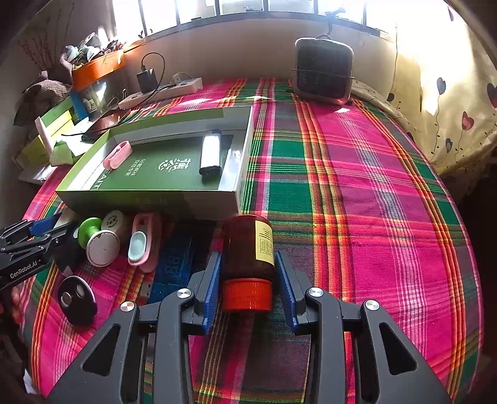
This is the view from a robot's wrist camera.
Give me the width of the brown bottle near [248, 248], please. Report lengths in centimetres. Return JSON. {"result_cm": 3}
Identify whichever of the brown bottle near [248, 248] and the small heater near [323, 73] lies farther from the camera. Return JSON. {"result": "small heater"}
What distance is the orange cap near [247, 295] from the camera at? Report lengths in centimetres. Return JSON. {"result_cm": 9}
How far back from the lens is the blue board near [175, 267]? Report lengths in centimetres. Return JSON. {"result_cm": 12}
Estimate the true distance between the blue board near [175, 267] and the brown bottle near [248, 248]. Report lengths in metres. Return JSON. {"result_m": 0.05}
